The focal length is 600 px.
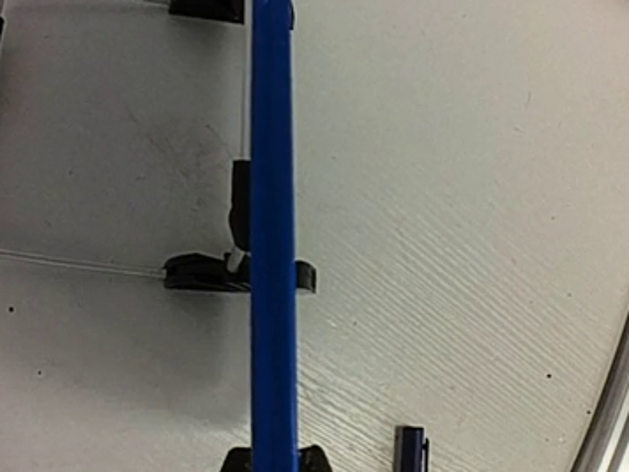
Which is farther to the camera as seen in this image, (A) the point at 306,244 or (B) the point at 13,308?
(A) the point at 306,244

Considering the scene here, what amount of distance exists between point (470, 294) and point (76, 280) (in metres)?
0.22

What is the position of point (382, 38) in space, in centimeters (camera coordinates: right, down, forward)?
(4.5, -12.7, 37.2)

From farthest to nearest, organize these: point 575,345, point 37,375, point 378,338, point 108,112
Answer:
point 575,345, point 378,338, point 108,112, point 37,375

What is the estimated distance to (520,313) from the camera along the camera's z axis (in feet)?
1.18

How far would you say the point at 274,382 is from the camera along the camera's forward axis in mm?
74

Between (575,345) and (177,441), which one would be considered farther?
(575,345)

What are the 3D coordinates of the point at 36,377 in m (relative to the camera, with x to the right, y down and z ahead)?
(-0.127, 0.068, 0.254)

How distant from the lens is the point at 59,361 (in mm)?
260

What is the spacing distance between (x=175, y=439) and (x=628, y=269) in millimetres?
332

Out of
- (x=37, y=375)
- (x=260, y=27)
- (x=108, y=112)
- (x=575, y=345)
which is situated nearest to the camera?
(x=260, y=27)

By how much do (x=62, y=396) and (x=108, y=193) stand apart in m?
0.10

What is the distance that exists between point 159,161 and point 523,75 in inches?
10.68

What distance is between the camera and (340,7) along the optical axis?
1.201 ft

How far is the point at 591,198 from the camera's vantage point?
407 mm

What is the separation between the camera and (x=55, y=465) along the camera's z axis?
0.25 m

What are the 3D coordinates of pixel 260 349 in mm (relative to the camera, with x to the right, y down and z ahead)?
(-7, 14, 75)

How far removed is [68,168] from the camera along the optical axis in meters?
0.28

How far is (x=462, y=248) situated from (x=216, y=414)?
17.2 centimetres

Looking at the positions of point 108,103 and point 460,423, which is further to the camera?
point 460,423

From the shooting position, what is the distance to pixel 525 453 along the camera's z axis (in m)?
0.34

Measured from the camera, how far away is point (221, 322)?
293 millimetres

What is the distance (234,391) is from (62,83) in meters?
0.18
